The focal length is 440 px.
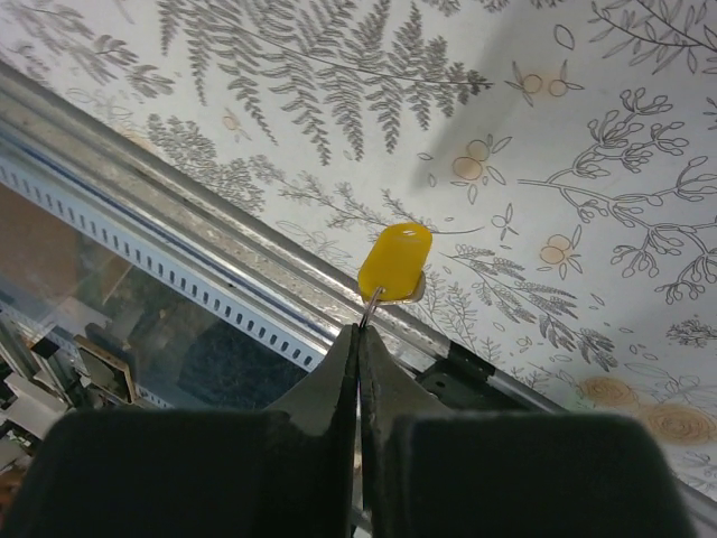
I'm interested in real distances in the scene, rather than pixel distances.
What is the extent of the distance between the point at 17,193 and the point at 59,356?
403 mm

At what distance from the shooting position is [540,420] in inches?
1.32

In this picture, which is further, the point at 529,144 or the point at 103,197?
the point at 103,197

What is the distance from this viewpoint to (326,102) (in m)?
0.20

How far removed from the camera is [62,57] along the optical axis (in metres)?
0.24

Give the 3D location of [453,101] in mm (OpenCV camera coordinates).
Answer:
(36, -69, 174)

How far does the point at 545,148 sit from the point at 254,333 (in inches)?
10.94

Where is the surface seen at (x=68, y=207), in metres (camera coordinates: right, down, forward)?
(-0.239, -0.054, 0.353)

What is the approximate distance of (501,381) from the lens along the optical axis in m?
0.28

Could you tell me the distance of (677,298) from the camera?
192 millimetres

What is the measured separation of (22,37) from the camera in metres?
0.25

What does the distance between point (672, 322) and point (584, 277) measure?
0.04m

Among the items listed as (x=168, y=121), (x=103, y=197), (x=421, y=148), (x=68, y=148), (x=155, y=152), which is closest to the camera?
(x=421, y=148)

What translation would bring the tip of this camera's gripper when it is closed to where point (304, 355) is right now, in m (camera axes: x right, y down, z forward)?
(-0.048, 0.049, 0.215)

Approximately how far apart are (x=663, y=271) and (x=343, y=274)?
0.17 metres

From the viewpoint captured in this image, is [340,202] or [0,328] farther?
[0,328]

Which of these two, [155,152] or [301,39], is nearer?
[301,39]

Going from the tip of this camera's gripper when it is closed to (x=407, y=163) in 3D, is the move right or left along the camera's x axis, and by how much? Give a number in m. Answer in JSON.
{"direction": "right", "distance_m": 0.021}

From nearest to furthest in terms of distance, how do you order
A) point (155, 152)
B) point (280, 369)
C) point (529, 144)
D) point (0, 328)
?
point (529, 144) → point (155, 152) → point (280, 369) → point (0, 328)

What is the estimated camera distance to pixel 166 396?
2.000 ft

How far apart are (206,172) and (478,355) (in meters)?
0.20

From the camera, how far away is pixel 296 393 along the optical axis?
0.09 m

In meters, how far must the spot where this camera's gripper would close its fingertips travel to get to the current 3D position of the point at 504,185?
0.09

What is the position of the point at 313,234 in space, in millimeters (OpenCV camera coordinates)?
(-29, -23, 261)

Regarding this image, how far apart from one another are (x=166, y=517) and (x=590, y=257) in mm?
205

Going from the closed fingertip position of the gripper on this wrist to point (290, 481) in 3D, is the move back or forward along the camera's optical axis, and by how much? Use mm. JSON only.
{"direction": "back", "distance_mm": 113}

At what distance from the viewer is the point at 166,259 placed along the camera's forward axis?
347 mm
